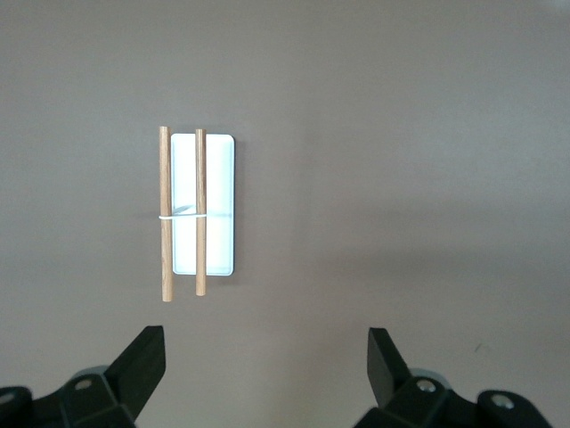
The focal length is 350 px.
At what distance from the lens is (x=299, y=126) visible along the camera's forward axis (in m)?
0.585

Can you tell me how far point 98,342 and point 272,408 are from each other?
13.72 inches

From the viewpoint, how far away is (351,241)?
0.607 metres

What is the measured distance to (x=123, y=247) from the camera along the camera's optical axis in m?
0.614

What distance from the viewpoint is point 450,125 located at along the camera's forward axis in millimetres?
582

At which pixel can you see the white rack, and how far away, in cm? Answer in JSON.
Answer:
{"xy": [217, 206], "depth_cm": 59.2}

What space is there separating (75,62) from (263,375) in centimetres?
64.0

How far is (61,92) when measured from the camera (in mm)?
583

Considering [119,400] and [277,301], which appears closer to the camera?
[119,400]

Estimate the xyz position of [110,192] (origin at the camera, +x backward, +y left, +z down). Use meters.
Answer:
(-0.603, 0.310, -0.045)

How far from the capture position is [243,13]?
1.852ft

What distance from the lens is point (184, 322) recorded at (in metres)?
0.629

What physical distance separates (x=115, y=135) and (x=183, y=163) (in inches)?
5.00

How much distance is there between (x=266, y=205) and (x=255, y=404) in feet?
1.235

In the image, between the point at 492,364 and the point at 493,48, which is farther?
the point at 492,364

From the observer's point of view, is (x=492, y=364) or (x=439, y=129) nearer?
(x=439, y=129)

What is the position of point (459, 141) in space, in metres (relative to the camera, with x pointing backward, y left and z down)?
(-0.585, -0.292, -0.130)

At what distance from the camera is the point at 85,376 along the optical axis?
12.0cm
